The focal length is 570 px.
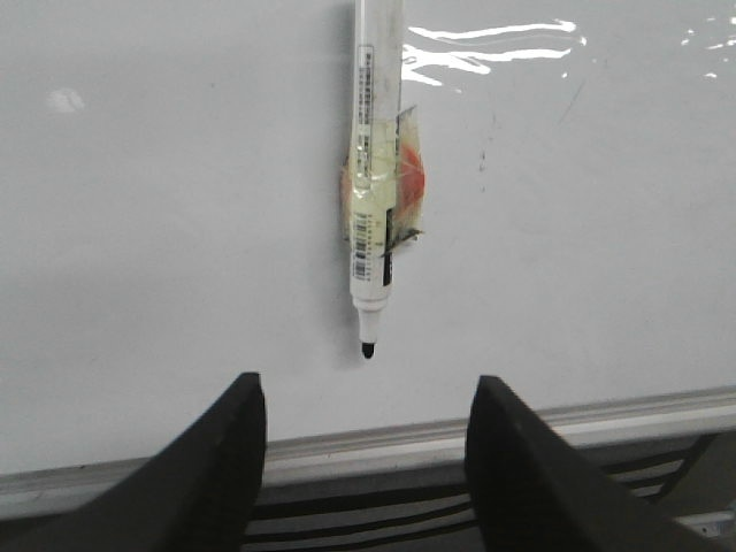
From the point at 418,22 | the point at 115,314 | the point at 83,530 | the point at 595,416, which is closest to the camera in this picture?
the point at 83,530

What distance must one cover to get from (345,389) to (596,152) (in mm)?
133

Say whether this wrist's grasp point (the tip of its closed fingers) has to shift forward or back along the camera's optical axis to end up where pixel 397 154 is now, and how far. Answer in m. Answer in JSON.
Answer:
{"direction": "forward", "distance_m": 0.072}

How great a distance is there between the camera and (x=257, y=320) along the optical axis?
0.721 feet

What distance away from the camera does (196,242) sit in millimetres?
210

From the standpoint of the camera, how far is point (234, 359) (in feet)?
0.734

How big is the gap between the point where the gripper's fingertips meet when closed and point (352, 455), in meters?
0.134

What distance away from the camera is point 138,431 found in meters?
0.229

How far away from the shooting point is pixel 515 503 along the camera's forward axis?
8.9 cm

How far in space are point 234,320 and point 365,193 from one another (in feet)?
0.248

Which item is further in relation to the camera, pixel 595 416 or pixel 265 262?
pixel 595 416

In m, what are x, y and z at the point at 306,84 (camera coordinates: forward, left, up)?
(0.197, 0.022, 0.059)

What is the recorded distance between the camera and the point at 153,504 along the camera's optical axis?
0.068 meters

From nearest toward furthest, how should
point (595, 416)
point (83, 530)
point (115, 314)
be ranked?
1. point (83, 530)
2. point (115, 314)
3. point (595, 416)

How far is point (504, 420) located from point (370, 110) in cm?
11.6

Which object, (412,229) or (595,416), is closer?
(412,229)

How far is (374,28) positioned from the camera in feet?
0.581

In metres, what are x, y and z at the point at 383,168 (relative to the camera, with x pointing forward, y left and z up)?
(0.186, -0.005, 0.028)

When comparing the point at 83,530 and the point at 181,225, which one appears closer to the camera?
the point at 83,530

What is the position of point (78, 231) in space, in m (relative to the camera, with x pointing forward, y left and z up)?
(0.206, 0.104, 0.008)

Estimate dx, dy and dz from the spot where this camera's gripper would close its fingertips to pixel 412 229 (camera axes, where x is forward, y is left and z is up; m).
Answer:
(0.086, -0.016, 0.041)

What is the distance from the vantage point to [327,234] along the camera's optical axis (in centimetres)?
21.3

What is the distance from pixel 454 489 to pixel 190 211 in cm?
25.8

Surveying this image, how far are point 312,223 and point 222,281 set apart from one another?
0.133 feet

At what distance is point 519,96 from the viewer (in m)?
0.203

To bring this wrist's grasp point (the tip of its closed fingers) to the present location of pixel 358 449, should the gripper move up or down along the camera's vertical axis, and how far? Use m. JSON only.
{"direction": "down", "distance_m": 0.050}
